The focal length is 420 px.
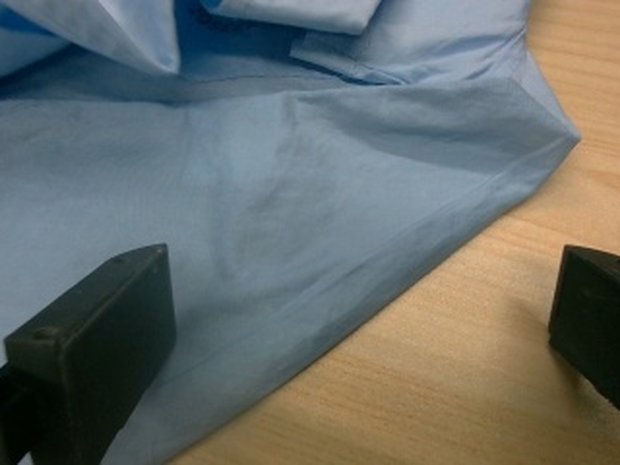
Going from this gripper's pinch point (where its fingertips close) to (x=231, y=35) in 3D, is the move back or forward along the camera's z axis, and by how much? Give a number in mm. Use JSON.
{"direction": "forward", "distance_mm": 27}

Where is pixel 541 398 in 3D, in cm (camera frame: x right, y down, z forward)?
(5.0, 3.5, 8.8)

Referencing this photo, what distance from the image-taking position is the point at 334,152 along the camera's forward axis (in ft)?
0.335

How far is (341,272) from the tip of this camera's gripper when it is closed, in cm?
1.5

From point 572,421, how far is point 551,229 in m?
0.046

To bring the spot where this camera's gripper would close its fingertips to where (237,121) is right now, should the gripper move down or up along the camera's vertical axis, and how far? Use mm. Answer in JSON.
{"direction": "up", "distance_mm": 34}

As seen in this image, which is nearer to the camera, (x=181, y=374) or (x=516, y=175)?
(x=181, y=374)

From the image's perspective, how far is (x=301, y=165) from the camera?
99 millimetres

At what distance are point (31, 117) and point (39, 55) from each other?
29mm

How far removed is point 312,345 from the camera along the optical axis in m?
0.091

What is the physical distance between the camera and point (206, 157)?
0.337 ft

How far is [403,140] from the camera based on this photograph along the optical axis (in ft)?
0.354

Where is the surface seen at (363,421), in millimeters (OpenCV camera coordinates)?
(11, 39, 87)

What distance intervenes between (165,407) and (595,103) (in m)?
0.144

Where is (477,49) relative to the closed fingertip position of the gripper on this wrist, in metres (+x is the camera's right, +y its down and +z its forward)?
(0.040, -0.064, 0.018)

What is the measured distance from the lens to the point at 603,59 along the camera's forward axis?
0.137m

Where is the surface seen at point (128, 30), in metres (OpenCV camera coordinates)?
(-0.042, -0.047, 0.098)

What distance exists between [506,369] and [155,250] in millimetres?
77

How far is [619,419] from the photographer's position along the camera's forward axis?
0.085 meters

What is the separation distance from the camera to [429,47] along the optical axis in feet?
0.427

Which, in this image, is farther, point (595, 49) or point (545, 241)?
point (595, 49)

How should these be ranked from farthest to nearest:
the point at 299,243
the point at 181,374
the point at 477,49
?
1. the point at 477,49
2. the point at 299,243
3. the point at 181,374

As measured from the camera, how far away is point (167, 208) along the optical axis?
0.098 m

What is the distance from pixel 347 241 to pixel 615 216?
0.072 metres

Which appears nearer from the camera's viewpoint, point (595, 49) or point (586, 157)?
point (586, 157)

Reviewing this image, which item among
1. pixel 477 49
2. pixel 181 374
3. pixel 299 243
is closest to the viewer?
pixel 181 374

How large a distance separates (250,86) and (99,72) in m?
0.049
